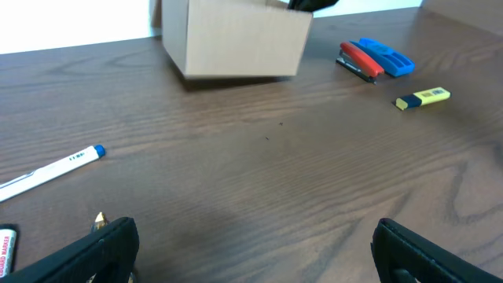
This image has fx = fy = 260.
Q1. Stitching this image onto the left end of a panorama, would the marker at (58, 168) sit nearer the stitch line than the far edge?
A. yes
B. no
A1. B

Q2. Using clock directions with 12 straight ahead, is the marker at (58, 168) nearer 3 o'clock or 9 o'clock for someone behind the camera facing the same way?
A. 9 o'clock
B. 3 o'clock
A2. A

